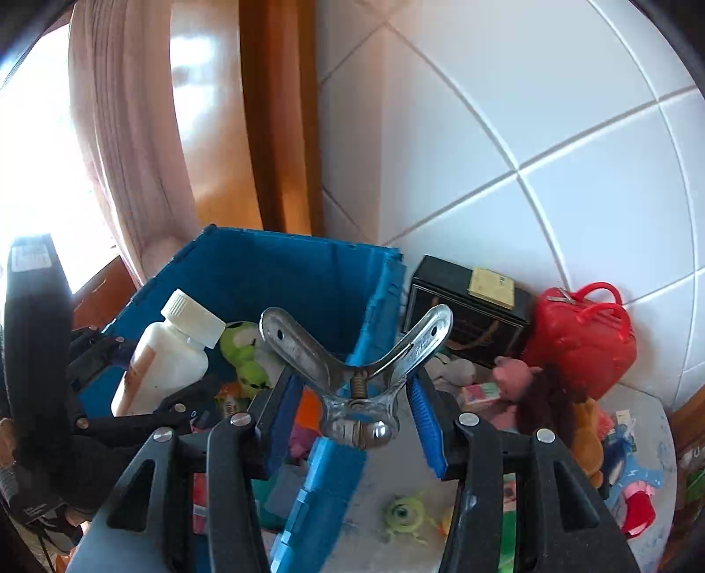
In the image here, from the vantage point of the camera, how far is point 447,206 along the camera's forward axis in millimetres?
547

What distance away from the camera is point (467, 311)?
0.536 metres

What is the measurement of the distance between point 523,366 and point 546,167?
0.410 meters

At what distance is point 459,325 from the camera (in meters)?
0.562

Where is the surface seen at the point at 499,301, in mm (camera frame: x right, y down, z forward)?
(307, 7, 504)

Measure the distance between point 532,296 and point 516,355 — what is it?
0.462ft

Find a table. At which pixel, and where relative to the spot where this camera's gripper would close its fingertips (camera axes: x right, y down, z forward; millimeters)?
[392,468], offset (77, 290, 314)

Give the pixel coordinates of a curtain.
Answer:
[124,132]

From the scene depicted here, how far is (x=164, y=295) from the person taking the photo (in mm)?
403

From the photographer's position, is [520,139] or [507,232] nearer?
[520,139]

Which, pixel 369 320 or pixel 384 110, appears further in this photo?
pixel 384 110

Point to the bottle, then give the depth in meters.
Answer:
[172,353], 0.134 meters

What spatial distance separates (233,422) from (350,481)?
190 mm

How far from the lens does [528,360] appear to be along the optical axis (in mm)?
494

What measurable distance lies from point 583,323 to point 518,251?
0.219m

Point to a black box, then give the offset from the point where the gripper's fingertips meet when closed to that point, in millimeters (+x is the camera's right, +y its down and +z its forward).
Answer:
(467, 318), offset (247, 6, 414)

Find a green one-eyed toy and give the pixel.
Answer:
[403,514]

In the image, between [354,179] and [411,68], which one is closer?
[411,68]

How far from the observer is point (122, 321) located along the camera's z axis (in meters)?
0.319

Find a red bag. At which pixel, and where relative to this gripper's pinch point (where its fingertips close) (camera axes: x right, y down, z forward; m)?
(582, 340), offset (0.461, 0.047, 0.263)

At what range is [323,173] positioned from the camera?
0.636 meters

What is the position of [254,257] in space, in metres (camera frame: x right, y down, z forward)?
(-0.202, -0.084, 0.533)

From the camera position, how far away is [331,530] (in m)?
0.173
